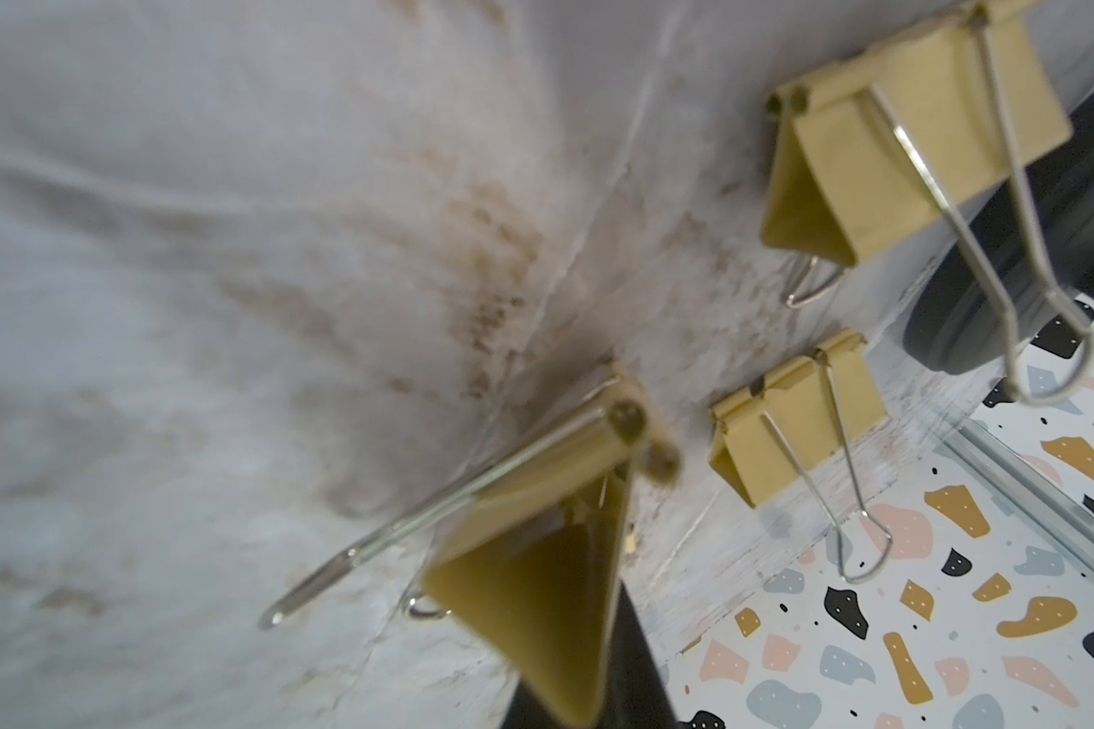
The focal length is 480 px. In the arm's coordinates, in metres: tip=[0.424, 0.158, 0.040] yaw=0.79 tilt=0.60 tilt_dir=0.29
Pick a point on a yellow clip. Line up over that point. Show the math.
Yellow clip: at (749, 458)
Going straight down, the gripper lands at: (539, 495)
Offset right in the picture ≈ 0.055 m
Offset up in the picture ≈ -0.010 m, ignoring height (the point only appears above the landing spot because of the viewpoint)
Picture right, in the arm's axes = (cos(yaw), sin(yaw)) = (cos(0.79), sin(0.79)) = (0.704, 0.710)
Picture up, in the arm's axes = (-sin(yaw), cos(yaw)) = (-0.710, 0.704)
Move = offset right × picture right + offset up × picture up = 0.055 × (0.704, 0.710) + (-0.010) × (-0.710, 0.704) = (0.046, 0.032) m
Target = tip + move = (0.424, 0.158) + (0.046, 0.032) = (0.470, 0.190) m
Length of the move = √(0.046² + 0.032²) = 0.056 m
Lined up before moving (within 0.02 m)? 0.056 ≥ 0.02, so no
